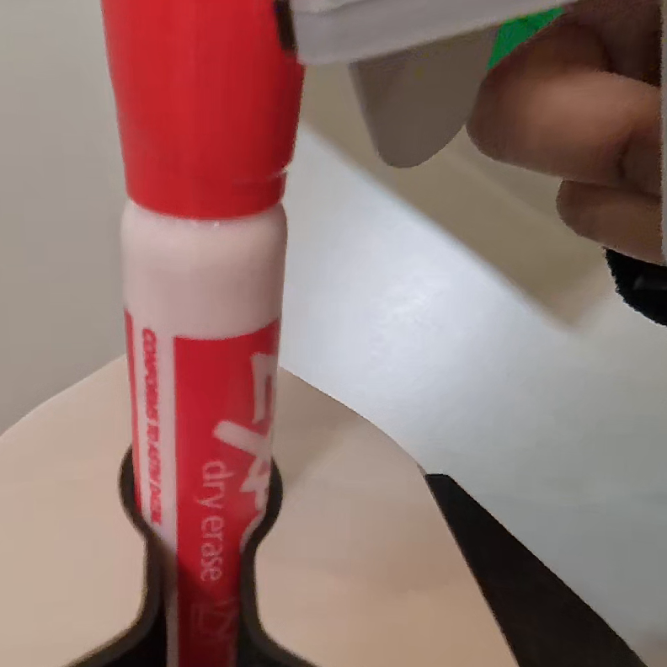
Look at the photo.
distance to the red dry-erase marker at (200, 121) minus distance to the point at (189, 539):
-23 mm
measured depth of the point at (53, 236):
249 mm
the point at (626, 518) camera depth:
269 mm
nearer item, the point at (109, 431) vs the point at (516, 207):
the point at (109, 431)
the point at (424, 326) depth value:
299 mm
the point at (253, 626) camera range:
70 mm
